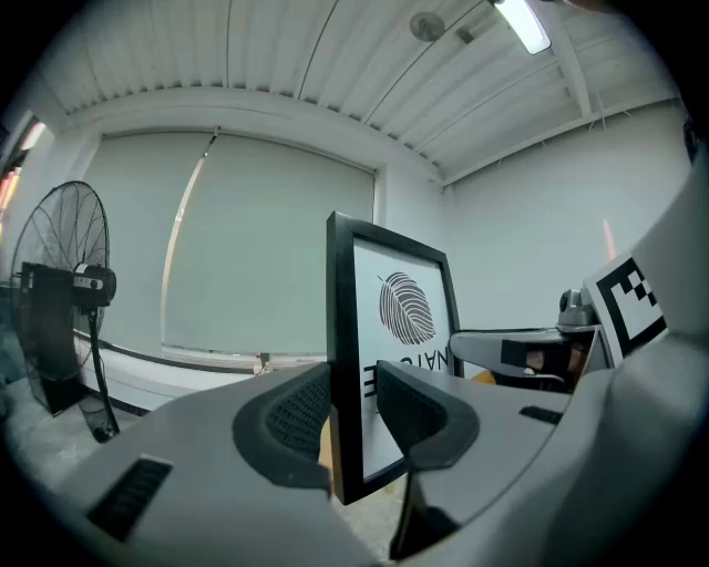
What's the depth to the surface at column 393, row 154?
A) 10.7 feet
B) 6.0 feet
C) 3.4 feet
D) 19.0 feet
B) 6.0 feet
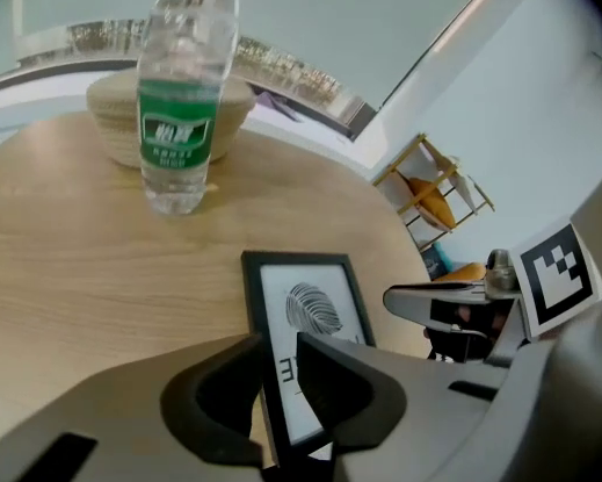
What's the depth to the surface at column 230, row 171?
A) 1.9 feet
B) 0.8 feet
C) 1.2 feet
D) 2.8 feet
B) 0.8 feet
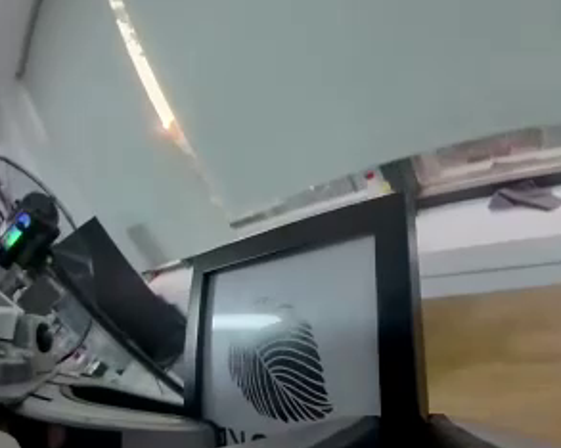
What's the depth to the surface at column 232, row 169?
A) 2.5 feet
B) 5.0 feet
B) 5.0 feet
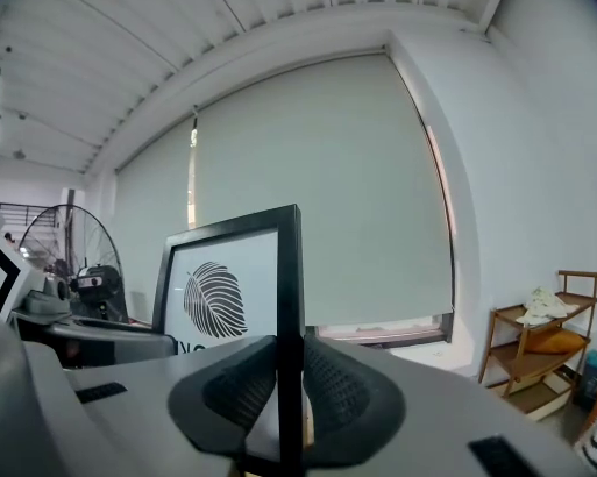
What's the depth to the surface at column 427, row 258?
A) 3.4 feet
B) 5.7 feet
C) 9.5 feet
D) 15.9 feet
A) 3.4 feet
